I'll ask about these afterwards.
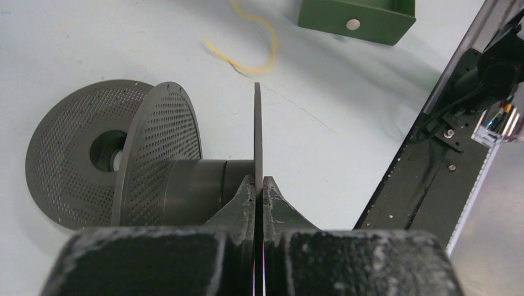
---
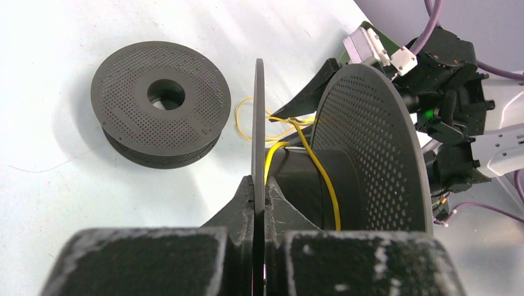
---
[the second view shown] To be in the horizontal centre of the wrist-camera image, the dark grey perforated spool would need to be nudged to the right.
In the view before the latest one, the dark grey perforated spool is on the left.
